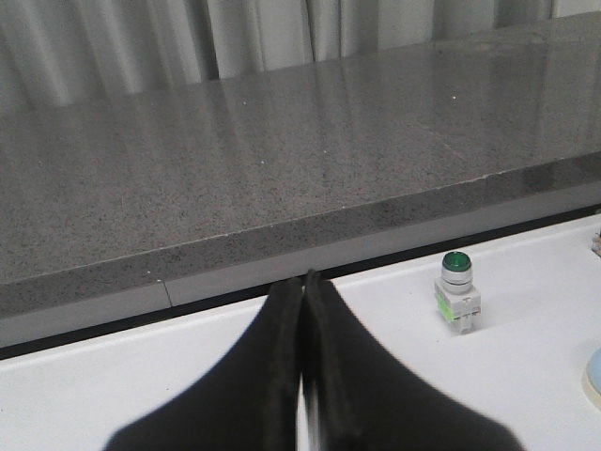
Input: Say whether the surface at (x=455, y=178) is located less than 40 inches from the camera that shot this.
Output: Yes
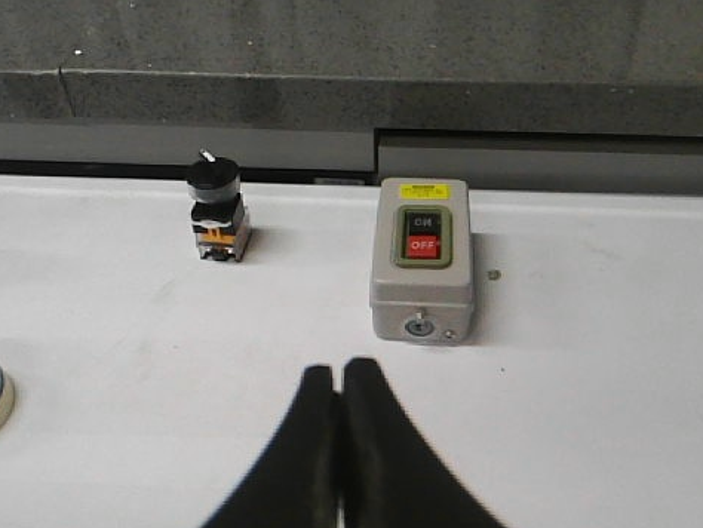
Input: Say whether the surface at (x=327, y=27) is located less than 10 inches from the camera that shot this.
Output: No
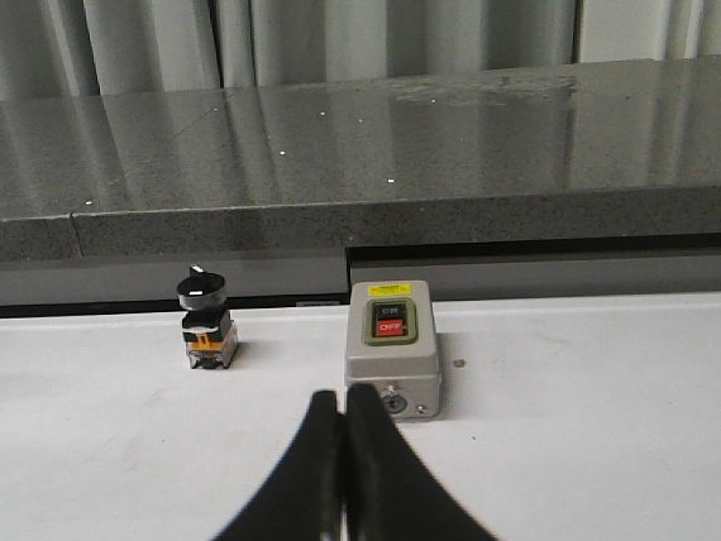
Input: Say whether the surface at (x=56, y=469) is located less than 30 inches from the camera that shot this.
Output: Yes
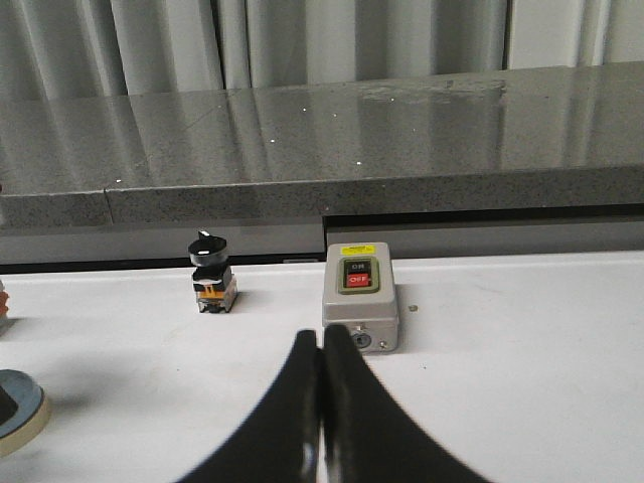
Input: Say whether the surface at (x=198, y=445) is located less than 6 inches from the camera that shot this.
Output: No
